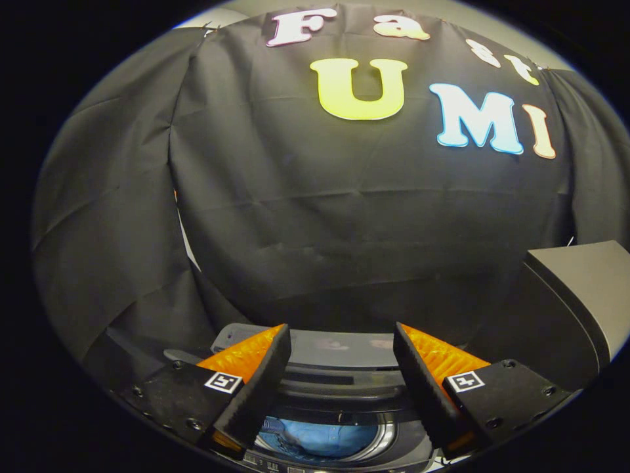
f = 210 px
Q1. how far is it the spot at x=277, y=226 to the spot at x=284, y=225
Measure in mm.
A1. Somewhere around 23 millimetres.

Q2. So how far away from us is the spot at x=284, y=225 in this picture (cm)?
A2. About 67.3 centimetres.

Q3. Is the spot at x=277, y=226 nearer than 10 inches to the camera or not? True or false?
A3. false

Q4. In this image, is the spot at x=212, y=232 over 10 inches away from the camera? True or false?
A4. true

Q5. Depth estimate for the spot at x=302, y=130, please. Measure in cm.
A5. The camera is 57.3 centimetres from the spot at x=302, y=130.

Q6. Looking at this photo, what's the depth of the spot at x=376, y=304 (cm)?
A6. Roughly 76.6 centimetres.

